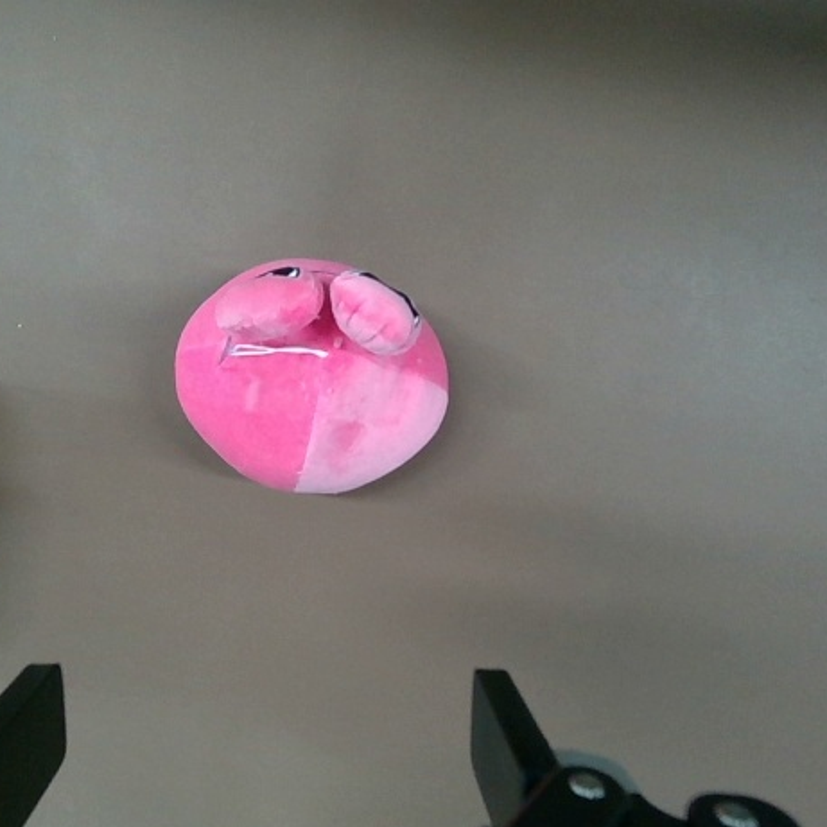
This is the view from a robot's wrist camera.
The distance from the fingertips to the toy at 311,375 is 27 centimeters.
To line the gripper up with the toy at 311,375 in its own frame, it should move 1 centimeter right and 6 centimeters up.
